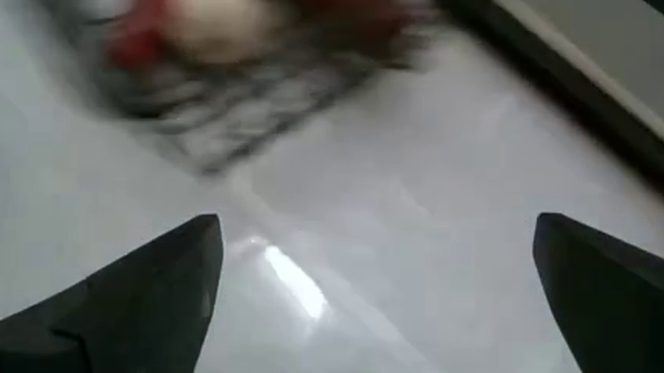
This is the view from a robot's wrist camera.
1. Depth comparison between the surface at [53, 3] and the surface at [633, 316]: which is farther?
the surface at [53, 3]
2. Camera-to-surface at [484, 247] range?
about 28.6 centimetres
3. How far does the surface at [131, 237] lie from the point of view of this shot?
about 26.2 centimetres
